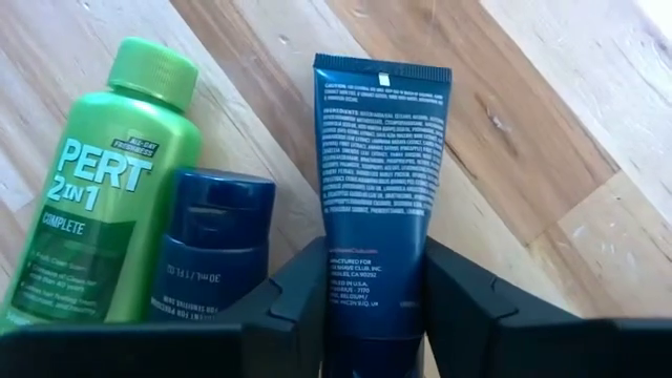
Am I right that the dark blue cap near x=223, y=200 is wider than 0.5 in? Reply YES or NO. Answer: YES
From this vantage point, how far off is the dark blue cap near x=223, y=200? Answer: 3.4 in
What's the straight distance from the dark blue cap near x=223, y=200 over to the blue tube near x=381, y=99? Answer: 2.0 in
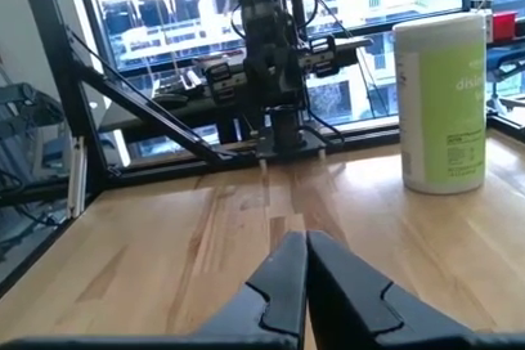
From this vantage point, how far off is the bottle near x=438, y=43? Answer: 18.3 in
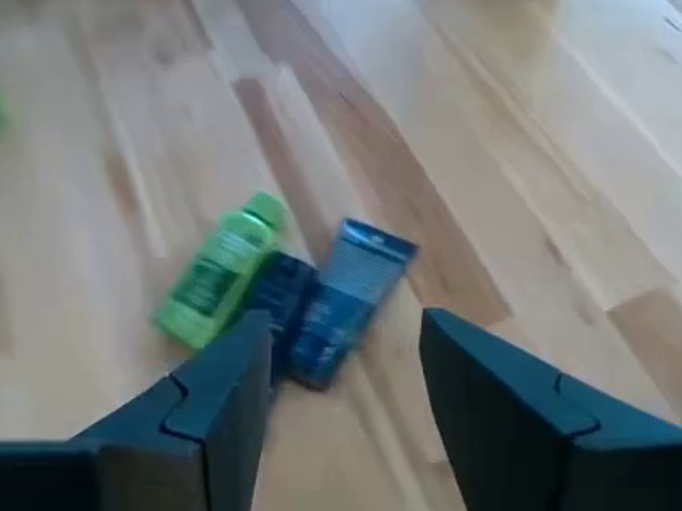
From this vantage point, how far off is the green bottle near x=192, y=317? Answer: 10.8 in
